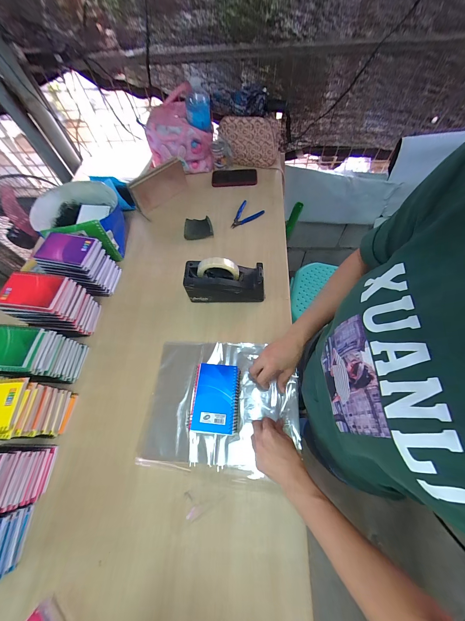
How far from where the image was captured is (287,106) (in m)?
0.85

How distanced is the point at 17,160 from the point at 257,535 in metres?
1.71

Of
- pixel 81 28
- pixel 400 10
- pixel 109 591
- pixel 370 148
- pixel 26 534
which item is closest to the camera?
pixel 109 591

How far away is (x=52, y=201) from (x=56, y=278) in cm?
39.8

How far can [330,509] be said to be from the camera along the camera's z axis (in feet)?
1.12

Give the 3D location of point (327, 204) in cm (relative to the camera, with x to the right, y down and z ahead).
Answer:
(47.8, -53.3, 116.9)

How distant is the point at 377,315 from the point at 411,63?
1163 millimetres

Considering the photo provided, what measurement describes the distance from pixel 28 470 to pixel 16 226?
0.99m

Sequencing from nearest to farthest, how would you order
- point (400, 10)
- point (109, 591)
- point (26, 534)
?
point (109, 591), point (26, 534), point (400, 10)

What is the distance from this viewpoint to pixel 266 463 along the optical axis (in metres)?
0.43

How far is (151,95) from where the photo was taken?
853 millimetres

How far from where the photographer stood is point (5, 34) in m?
0.73

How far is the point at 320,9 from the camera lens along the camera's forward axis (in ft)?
2.40

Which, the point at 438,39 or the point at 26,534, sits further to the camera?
the point at 438,39

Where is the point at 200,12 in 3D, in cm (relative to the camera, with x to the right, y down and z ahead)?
(-8.2, -75.5, 58.9)

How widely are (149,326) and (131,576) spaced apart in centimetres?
51.3

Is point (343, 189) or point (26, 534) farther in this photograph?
point (343, 189)

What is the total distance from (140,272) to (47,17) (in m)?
0.76

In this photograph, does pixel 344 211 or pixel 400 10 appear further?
pixel 344 211

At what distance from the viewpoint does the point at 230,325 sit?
0.69 metres

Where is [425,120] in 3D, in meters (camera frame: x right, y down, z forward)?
(0.804, -0.790, 0.965)

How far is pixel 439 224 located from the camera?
209 mm

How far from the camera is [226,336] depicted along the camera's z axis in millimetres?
685
